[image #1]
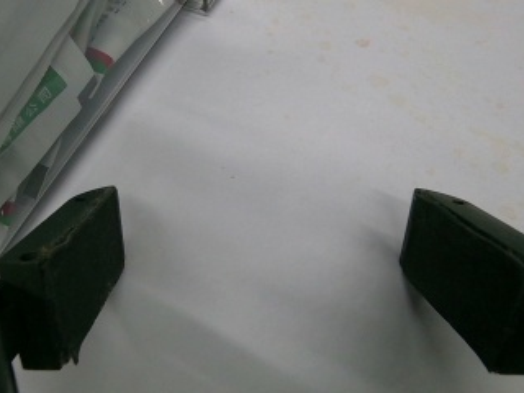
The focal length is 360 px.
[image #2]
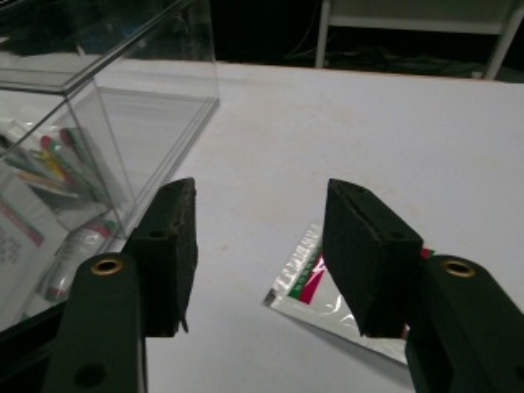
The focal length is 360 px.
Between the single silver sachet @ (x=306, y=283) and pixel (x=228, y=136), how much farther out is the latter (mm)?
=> 107
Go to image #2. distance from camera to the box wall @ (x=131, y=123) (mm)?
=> 212
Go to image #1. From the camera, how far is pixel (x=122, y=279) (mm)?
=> 96
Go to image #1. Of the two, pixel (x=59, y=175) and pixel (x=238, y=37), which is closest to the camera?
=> pixel (x=59, y=175)
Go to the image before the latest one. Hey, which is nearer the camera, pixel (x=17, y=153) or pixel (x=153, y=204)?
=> pixel (x=17, y=153)
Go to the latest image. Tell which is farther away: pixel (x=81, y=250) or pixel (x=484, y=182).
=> pixel (x=484, y=182)
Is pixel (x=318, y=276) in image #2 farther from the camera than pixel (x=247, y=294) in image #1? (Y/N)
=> Y
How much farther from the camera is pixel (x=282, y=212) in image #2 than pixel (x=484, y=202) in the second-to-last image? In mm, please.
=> 135
